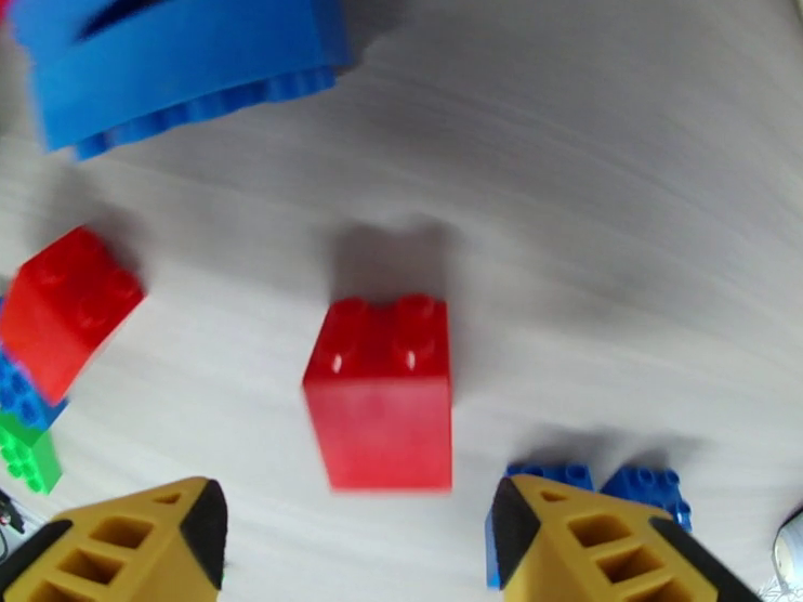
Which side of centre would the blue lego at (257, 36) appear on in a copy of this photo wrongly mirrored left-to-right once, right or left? Right.
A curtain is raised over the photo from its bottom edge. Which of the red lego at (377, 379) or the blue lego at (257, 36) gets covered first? The red lego.
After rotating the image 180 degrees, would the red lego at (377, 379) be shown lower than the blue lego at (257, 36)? No.
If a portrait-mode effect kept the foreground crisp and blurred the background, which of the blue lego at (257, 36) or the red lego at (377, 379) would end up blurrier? The red lego.
